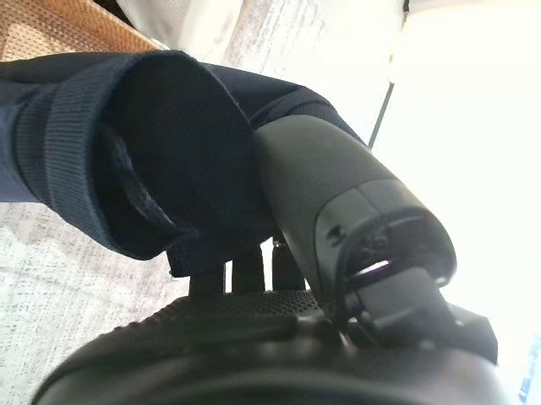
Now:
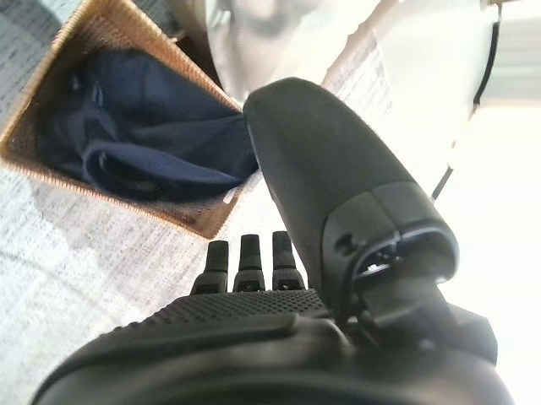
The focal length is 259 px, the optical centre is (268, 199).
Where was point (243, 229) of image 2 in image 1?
hidden
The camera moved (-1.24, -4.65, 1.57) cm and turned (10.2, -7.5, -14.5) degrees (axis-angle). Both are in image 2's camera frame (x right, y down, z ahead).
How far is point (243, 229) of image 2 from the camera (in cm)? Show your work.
Match in image 1: hidden, so can't triangulate
Estimated depth ≈ 111.9 cm
